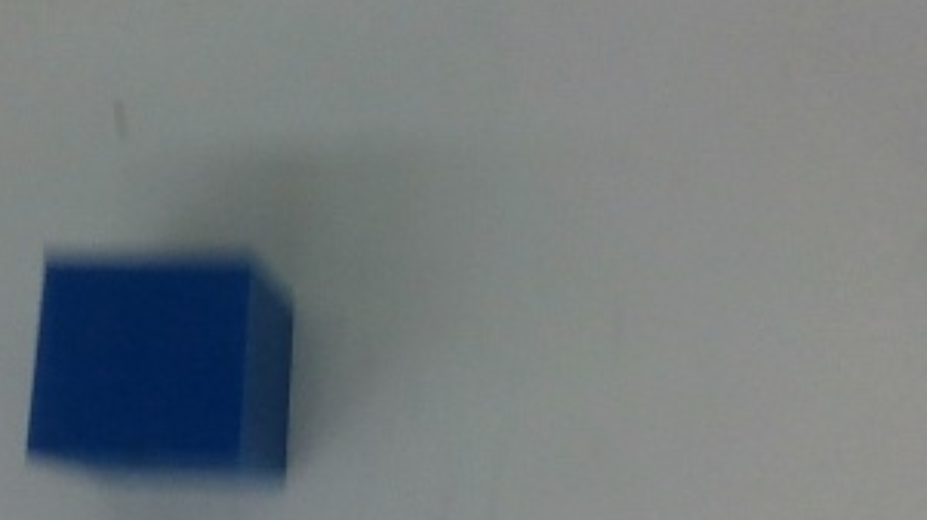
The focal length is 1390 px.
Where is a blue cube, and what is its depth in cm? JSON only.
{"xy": [155, 367], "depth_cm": 30.8}
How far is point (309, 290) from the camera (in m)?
0.36
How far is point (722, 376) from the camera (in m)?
0.34
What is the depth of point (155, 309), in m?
0.31
